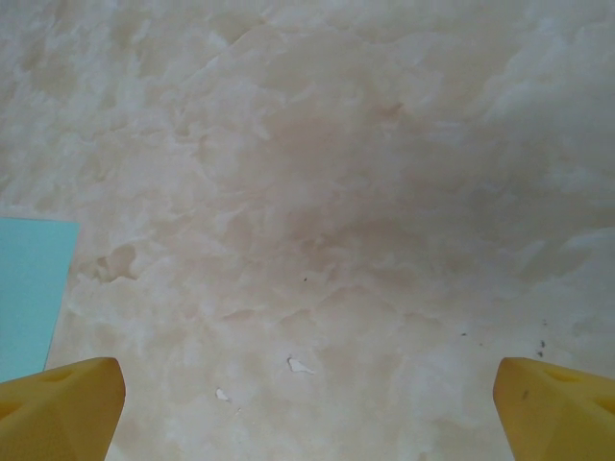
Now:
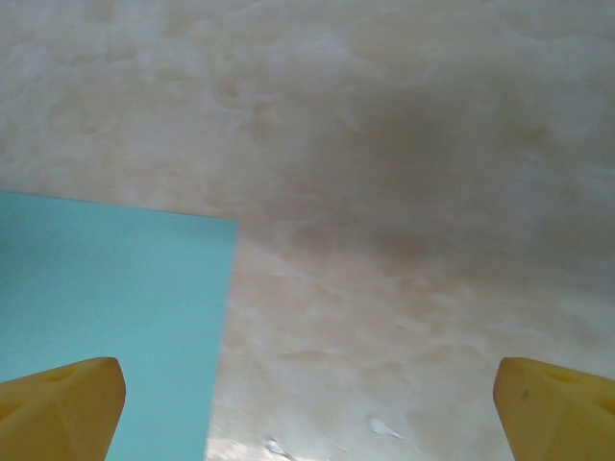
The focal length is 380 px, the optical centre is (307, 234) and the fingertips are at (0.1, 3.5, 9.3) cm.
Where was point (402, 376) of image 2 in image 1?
[310, 319]
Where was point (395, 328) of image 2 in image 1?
[302, 280]
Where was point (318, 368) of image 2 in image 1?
[247, 323]
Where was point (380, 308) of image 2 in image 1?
[290, 266]
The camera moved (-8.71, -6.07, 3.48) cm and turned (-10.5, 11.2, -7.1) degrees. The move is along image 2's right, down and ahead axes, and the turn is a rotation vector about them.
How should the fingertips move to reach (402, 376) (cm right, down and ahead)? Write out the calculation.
In image 1: (310, 319)
Lens distortion: small
With the camera's turn undone = (310, 319) rotated by (10.5, -11.2, 7.1) degrees = (229, 244)
Shift in x = 229 - 402 = -173 px
Pixels from centre = 229 - 307 = -78 px
Depth = (focal length × move right - pixels from centre × move ahead) / shift = (380 × (-8.71) - (-78) × 3.48) / (-173) = (-3309.8 - (-271.44)) / (-173) = -3038.36 / (-173) = 17.6 cm
Right of the camera = (x - centre x) × depth / focal length = (402 - 307) × 17.6 / 380 = 4.4 cm
Down from the camera = (y - centre y) × depth / focal length = (376 - 234) × 17.6 / 380 = 6.6 cm
Offset = (right, down, depth) - fingertips = (4.4, 6.6, 17.6) - (0.1, 3.5, 9.3) = (4.3, 3.1, 8.3) cm
Between the fingers? no
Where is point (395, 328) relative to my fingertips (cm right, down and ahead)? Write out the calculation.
In image 1: (302, 280)
Lens distortion: small
With the camera's turn undone = (302, 280) rotated by (10.5, -11.2, 7.1) degrees = (225, 205)
Shift in x = 225 - 395 = -170 px
Pixels from centre = 225 - 307 = -82 px
Depth = (focal length × move right - pixels from centre × move ahead) / shift = (380 × (-8.71) - (-82) × 3.48) / (-170) = (-3309.8 - (-285.36)) / (-170) = -3024.44 / (-170) = 17.8 cm
Right of the camera = (x - centre x) × depth / focal length = (395 - 307) × 17.8 / 380 = 4.1 cm
Down from the camera = (y - centre y) × depth / focal length = (328 - 234) × 17.8 / 380 = 4.4 cm
Offset = (right, down, depth) - fingertips = (4.1, 4.4, 17.8) - (0.1, 3.5, 9.3) = (4.0, 0.9, 8.5) cm
Between the fingers? no
